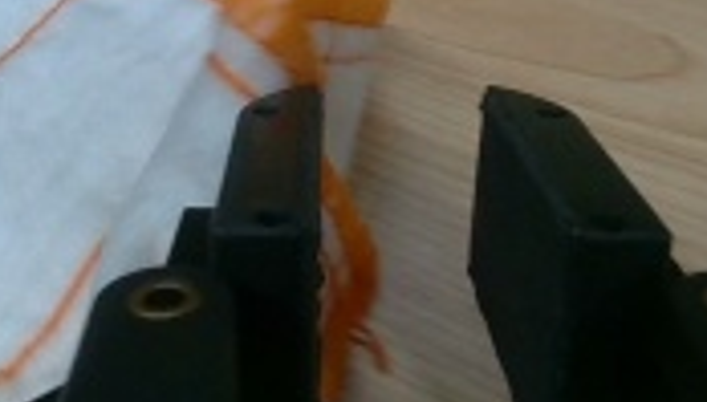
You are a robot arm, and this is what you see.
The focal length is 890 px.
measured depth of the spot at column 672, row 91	16.2 centimeters
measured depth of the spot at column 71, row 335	13.5 centimeters
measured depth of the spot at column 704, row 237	14.8 centimeters
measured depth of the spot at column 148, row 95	16.1 centimeters
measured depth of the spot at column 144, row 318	7.0 centimeters
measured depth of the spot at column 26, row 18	17.1 centimeters
